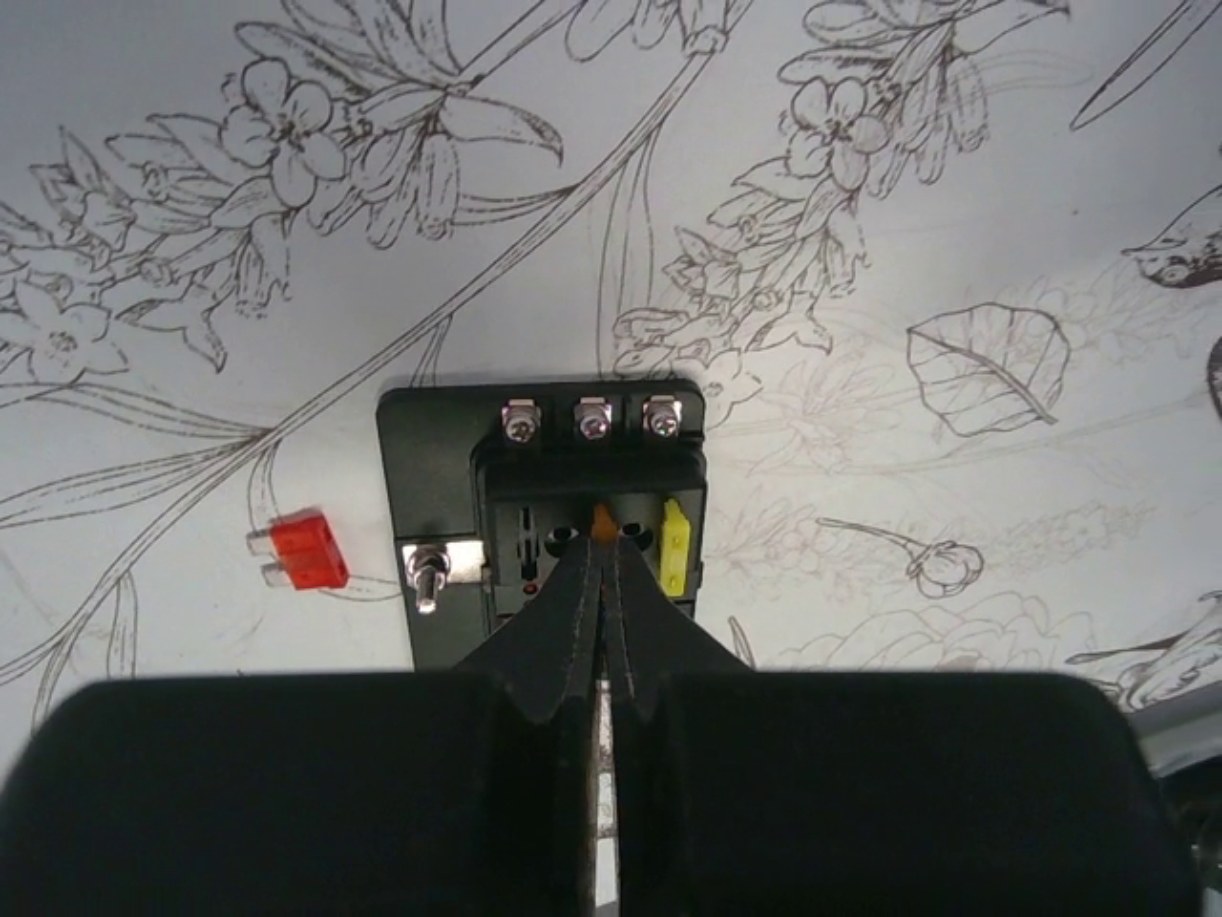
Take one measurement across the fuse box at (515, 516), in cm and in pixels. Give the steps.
Actual span: about 7.2 cm
Edge pixels: (392, 529), (708, 498)
Apparent span = sqrt((708 - 392)^2 + (529 - 498)^2) = 318 px
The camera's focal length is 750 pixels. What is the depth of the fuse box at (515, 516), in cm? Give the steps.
Depth = focal length * actual span / apparent span = 750 * 7.2 / 318 = 17.0 cm
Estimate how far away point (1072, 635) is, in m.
0.228
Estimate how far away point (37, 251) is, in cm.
13.6
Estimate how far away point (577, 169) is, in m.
0.141
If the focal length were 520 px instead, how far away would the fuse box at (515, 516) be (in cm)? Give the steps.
Depth = focal length * actual span / apparent span = 520 * 7.2 / 318 = 11.8 cm
